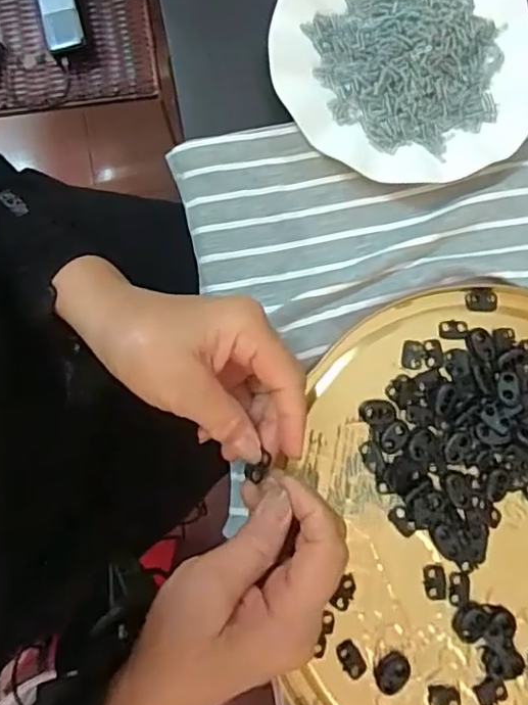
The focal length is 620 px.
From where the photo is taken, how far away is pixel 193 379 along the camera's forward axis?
319 mm

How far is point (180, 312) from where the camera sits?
32.2cm

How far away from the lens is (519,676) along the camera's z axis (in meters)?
0.42

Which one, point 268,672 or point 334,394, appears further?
point 334,394

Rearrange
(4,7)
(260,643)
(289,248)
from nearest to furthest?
(260,643) < (289,248) < (4,7)

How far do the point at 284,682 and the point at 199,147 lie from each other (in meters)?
0.33

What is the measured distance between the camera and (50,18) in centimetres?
76.3

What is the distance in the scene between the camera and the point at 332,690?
0.41 metres

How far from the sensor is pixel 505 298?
16.28 inches

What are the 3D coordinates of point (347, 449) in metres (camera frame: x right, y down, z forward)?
(0.051, 0.051, 0.412)

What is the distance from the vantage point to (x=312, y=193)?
15.93 inches

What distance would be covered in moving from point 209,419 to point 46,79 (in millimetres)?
703

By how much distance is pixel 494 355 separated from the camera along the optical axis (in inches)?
16.09

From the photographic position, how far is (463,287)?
16.22 inches

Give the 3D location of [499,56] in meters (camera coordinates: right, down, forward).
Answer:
(0.165, -0.210, 0.399)

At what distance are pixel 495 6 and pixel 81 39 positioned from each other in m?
0.59

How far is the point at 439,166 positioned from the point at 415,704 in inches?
12.64

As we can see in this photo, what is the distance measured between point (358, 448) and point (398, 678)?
0.12 m

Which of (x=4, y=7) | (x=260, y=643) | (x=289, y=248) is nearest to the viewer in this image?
(x=260, y=643)

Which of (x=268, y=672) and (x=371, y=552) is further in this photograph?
(x=371, y=552)

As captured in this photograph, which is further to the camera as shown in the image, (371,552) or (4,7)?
(4,7)

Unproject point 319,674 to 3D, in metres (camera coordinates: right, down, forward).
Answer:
(0.030, 0.174, 0.409)

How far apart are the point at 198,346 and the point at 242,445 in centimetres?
6.2
